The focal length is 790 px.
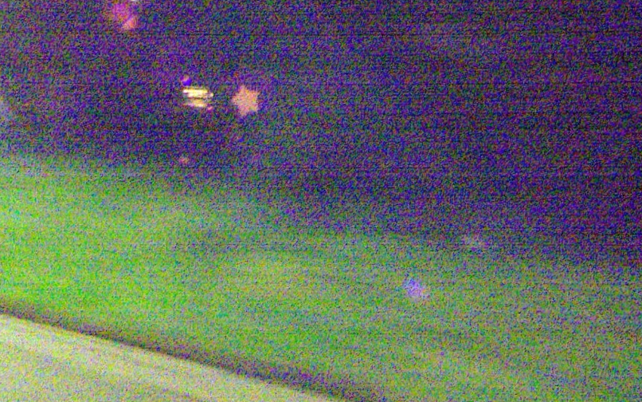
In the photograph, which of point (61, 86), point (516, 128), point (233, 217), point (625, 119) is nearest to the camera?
point (233, 217)

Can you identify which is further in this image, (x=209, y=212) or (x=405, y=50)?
(x=405, y=50)

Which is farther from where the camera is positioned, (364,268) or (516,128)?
(516,128)

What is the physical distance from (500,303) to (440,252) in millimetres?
1469

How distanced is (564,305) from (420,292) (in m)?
1.13

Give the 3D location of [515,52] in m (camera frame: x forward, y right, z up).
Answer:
(9.09, 2.23, 1.63)

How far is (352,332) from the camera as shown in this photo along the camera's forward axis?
18.3 ft

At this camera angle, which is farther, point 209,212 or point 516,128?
point 516,128

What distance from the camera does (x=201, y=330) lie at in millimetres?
5877

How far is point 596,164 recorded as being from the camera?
14519mm

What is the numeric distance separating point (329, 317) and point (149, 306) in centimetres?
152

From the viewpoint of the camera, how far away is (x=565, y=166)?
14.3m

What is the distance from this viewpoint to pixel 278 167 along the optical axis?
12716 millimetres

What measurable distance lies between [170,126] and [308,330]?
537 inches

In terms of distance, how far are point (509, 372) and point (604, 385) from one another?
0.60 m

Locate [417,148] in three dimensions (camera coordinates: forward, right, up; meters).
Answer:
(13.73, 1.68, 0.87)

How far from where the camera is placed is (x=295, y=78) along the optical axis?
1150 cm

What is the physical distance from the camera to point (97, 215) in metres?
8.73

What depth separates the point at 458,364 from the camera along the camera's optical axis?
5428 millimetres

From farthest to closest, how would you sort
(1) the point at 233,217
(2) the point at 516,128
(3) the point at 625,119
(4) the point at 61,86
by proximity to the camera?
1. (4) the point at 61,86
2. (3) the point at 625,119
3. (2) the point at 516,128
4. (1) the point at 233,217

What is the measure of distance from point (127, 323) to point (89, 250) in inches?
61.2

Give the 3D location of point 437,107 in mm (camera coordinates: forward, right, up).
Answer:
(13597, 2001, 1551)

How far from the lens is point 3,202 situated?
30.0 ft
